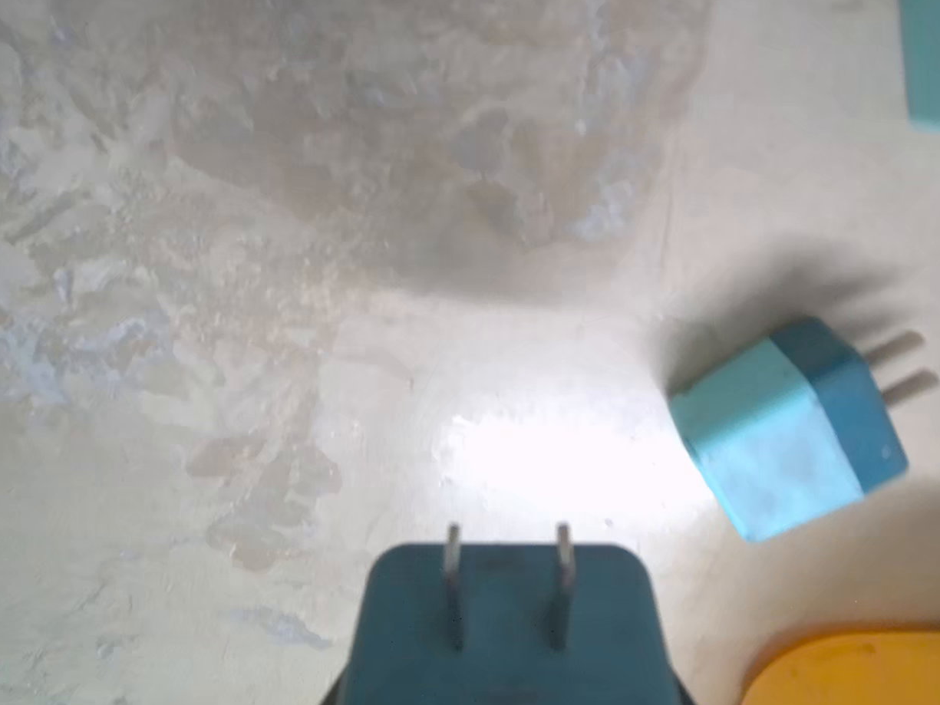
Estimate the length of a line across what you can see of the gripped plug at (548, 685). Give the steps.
Physical size: about 4.3 cm
Edge pixels: (341, 685), (677, 685)
Size in the image = 677 - 341 = 336 px
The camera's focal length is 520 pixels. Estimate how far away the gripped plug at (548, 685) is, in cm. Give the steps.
Distance from the camera = focal length * physical size / size in the image = 520 * 4.3 / 336 = 6.7 cm
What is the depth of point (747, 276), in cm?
13.6
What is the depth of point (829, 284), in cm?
13.4
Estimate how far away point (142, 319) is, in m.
0.144
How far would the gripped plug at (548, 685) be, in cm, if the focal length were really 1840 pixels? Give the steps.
Distance from the camera = focal length * physical size / size in the image = 1840 * 4.3 / 336 = 23.5 cm
